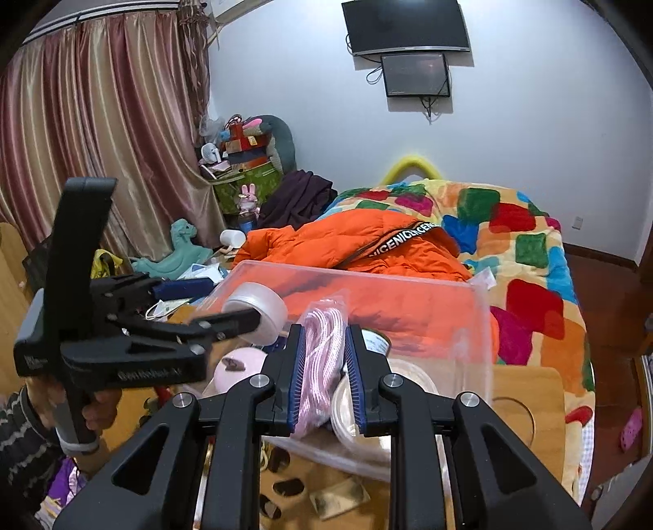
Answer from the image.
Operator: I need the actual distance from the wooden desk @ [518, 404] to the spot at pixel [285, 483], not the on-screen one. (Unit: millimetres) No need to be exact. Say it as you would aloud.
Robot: two hundred eighteen millimetres
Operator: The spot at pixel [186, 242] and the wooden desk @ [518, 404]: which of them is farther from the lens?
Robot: the spot at pixel [186, 242]
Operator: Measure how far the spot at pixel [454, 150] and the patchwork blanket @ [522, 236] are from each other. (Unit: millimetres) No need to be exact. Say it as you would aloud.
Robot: one thousand ninety-nine millimetres
